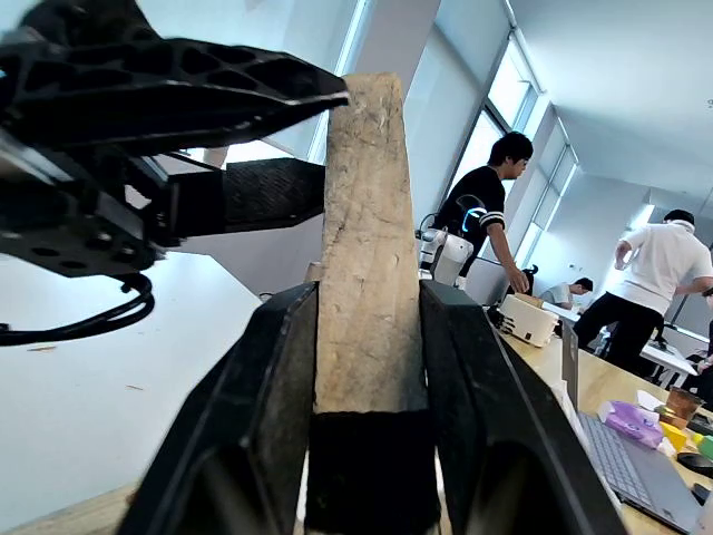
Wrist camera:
the point at 179,79 distance to camera:
8.4 cm
camera depth of the point at 388,339:
8.6 cm
est. distance the point at 248,68 to the point at 388,339:
8.1 cm
line length the point at 398,139 to the point at 42,351:
52.7 cm
distance from camera to the point at 348,120:
11.5 cm
extra camera distance the point at 398,139 compared to the point at 248,68:
2.2 cm
camera depth of the point at 42,351:
41.7 cm
